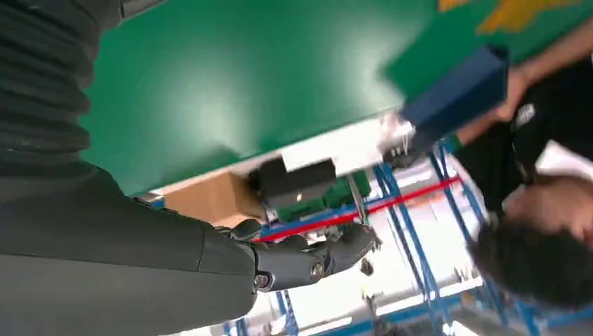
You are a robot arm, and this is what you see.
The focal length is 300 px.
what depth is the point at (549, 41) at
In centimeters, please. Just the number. 62.3
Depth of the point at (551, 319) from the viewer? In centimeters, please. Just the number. 215.1
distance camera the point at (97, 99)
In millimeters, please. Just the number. 388
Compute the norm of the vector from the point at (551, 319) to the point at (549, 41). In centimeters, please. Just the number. 241.3
